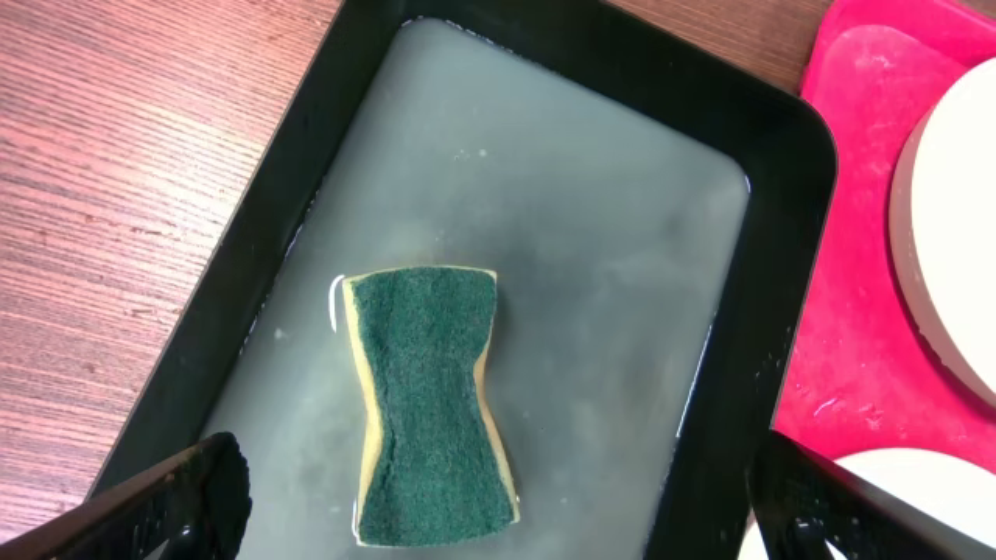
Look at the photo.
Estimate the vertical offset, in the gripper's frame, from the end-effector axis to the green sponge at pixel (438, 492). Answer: 5.8 cm down
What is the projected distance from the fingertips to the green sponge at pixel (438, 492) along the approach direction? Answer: 4.3 cm
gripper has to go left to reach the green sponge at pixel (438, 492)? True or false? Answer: true
